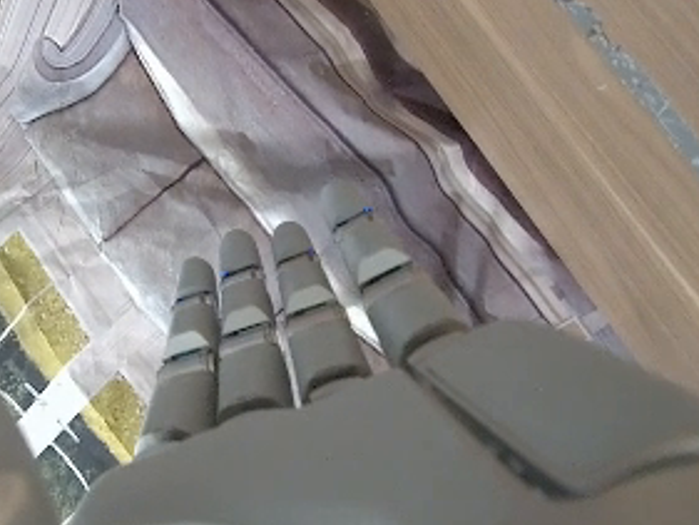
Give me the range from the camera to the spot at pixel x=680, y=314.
0.459 m
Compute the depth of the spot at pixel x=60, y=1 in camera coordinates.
0.578 m
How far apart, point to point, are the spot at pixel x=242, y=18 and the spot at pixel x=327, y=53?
0.093 m
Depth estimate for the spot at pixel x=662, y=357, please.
0.531 m
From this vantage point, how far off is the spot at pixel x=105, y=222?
0.556 m
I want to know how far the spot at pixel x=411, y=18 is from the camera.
0.547 m
